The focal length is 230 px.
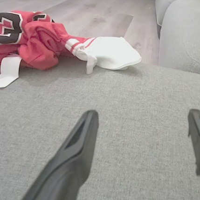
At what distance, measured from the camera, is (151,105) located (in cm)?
28.9

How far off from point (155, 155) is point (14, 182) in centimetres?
12.4

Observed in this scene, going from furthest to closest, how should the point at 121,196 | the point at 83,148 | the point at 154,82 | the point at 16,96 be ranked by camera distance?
1. the point at 154,82
2. the point at 16,96
3. the point at 121,196
4. the point at 83,148

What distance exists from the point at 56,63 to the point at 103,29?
4.906 ft

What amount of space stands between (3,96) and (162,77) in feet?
0.774

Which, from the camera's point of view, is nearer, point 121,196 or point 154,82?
point 121,196

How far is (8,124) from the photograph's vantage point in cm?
25.1

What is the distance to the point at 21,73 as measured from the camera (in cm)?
34.3

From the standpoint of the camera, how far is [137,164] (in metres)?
0.209

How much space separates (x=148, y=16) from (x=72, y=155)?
8.197 feet

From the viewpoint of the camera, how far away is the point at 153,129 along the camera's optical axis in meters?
0.249

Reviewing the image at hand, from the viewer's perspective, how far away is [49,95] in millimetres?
297

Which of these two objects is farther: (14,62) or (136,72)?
(136,72)

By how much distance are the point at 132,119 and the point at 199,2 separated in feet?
4.276

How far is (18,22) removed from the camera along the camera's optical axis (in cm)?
33.7

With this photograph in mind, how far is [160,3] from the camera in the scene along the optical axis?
5.880 feet

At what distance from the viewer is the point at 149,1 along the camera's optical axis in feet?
10.303

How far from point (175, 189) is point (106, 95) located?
0.497 feet

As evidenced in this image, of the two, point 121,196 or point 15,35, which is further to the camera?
point 15,35

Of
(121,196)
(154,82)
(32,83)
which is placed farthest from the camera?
(154,82)

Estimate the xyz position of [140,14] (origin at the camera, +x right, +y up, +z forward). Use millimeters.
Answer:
(430, 912, 2376)

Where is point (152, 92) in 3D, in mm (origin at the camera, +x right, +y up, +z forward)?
(76, 11, 320)

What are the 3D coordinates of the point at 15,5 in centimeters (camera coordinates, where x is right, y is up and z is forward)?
(-68.8, 77.8, 201.1)
